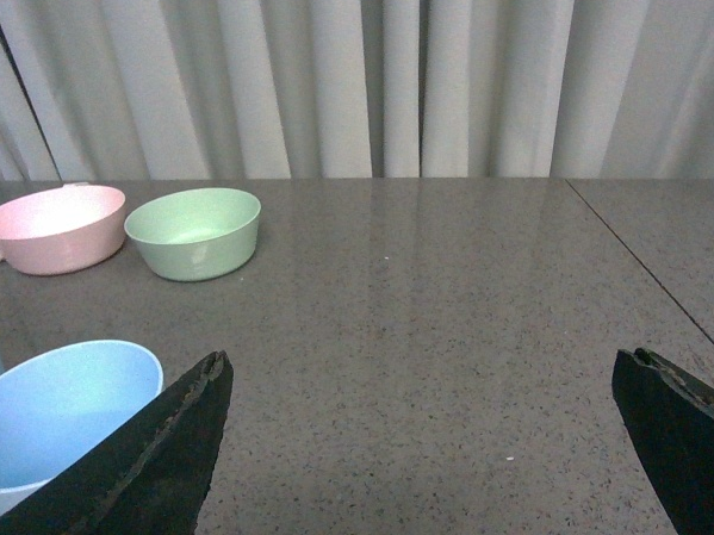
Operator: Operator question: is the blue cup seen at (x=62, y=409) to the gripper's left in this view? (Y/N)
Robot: Y
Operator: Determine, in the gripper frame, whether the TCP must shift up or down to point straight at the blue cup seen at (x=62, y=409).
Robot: down
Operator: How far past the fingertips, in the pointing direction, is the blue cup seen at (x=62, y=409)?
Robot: 3.1 in
